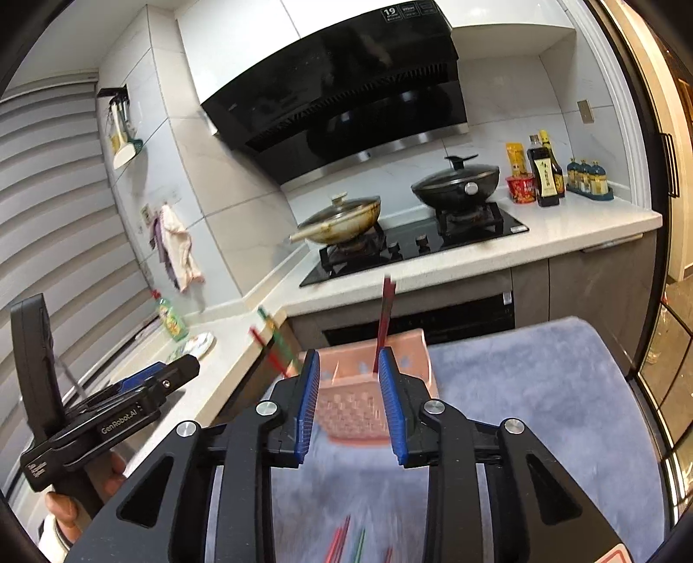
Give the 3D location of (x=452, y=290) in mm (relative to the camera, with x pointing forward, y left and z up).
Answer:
(676, -276, 2)

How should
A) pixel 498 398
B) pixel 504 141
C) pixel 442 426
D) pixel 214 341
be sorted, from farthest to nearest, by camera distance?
1. pixel 504 141
2. pixel 214 341
3. pixel 498 398
4. pixel 442 426

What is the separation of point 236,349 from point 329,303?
0.958 ft

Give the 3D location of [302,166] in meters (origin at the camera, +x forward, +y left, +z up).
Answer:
(1.078, 0.200, 0.547)

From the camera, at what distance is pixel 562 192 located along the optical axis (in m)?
0.758

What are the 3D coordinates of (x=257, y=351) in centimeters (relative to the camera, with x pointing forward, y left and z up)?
(66.6, 23.8, -15.7)

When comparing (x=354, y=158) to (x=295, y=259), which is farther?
(x=295, y=259)

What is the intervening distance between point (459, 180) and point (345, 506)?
31.66 inches

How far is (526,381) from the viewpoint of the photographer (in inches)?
12.71

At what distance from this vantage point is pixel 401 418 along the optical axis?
0.248 feet

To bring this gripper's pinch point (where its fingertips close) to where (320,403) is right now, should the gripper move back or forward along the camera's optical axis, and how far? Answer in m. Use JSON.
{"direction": "forward", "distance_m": 0.198}

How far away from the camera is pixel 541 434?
0.238m

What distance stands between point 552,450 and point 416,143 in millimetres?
1104

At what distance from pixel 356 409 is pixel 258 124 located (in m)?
0.959

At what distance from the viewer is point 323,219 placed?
865mm

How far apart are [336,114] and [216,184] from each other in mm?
521

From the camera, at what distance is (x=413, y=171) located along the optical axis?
3.516ft

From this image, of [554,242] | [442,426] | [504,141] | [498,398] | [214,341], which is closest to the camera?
[442,426]

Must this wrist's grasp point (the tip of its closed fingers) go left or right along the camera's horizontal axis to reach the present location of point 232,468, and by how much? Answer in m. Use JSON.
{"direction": "left", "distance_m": 0.030}

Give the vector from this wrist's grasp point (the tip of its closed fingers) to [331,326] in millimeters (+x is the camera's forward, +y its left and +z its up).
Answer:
(693, 51, -71)

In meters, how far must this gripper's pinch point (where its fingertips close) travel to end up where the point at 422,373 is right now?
0.219

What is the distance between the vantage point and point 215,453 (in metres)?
0.063

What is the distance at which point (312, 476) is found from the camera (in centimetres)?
32.7

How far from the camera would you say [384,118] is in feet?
2.885

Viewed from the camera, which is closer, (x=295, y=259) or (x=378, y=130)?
(x=378, y=130)

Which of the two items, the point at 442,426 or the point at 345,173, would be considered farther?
the point at 345,173

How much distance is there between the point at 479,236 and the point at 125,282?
1.340 m
